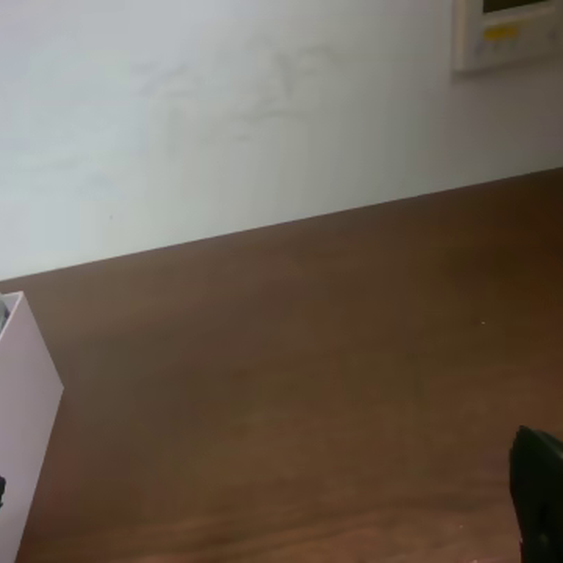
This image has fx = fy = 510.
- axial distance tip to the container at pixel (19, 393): 0.201 m
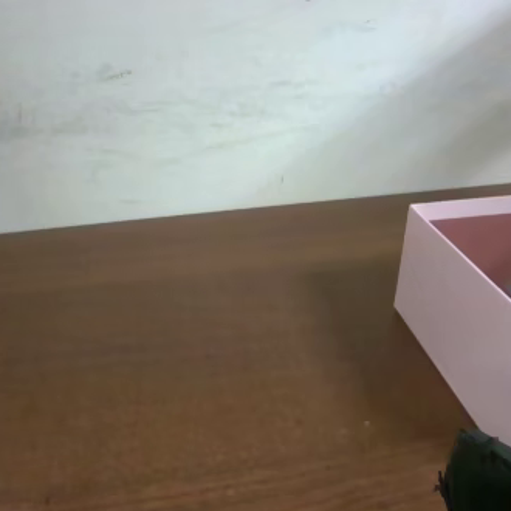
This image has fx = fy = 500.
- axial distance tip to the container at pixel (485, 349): 0.177 m
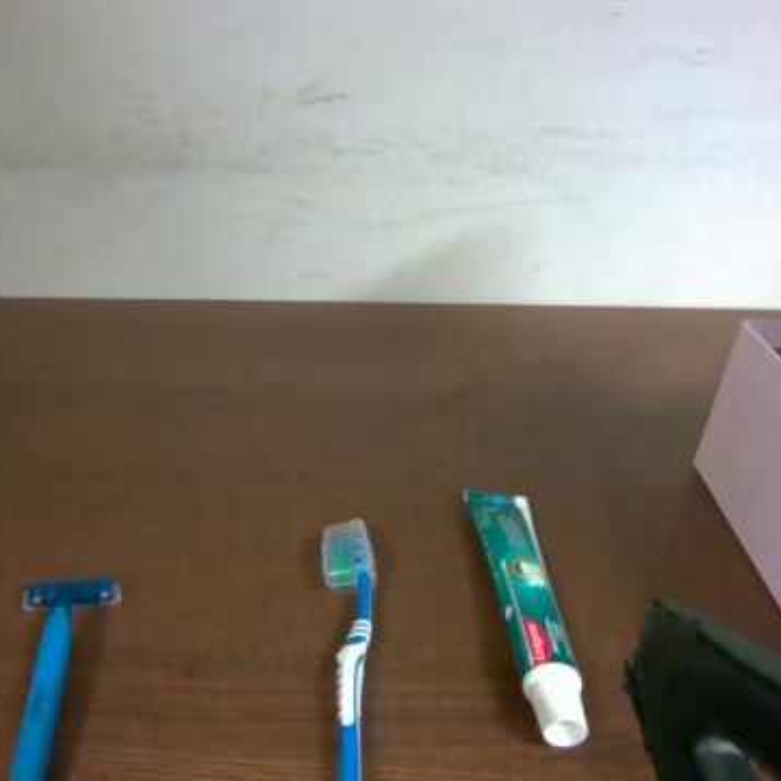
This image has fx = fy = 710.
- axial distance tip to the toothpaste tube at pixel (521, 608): 0.157 m
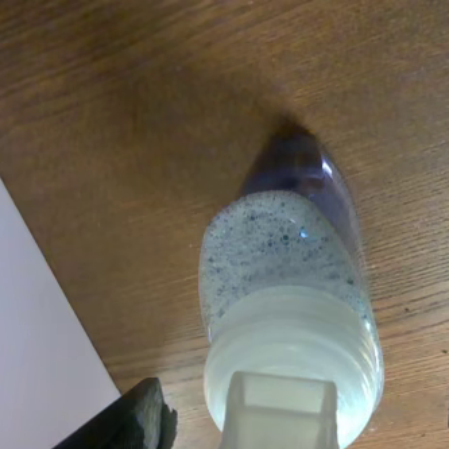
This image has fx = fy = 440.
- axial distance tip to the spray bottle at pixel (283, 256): 0.030 m
